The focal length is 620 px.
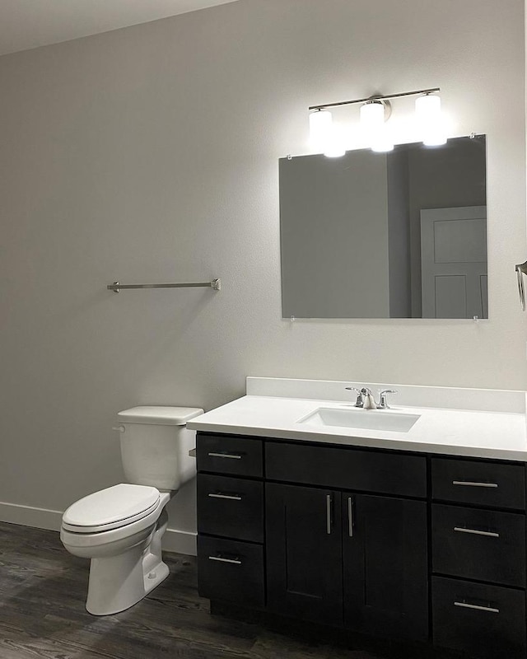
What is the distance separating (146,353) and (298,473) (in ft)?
4.17

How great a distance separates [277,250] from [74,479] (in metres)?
1.73

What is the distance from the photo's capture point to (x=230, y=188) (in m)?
2.95

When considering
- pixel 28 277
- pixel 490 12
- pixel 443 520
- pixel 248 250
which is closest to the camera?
pixel 443 520

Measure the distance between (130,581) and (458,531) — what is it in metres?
1.41

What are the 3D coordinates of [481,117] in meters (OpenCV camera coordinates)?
(0.86, -0.84, 2.46)

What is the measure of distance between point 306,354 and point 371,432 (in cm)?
73

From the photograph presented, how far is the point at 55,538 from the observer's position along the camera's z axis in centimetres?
339

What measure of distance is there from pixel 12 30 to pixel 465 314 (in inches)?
103

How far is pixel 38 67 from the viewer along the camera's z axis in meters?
3.37

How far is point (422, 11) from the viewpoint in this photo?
2541 millimetres

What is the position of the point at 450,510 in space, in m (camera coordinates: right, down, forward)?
(0.61, 0.59, 2.04)

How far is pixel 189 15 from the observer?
2982mm

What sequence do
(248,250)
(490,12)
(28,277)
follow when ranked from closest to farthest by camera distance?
1. (490,12)
2. (248,250)
3. (28,277)

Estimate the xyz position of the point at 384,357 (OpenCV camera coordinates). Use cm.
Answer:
(52, 12, 270)

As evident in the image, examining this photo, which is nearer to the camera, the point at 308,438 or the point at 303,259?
the point at 308,438

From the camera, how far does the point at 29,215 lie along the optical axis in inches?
136

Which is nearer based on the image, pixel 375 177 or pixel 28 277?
pixel 375 177

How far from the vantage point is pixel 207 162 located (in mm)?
3000

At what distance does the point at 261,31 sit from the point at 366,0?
49 cm

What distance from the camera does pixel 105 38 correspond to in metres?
3.19

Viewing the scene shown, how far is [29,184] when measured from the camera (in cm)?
345
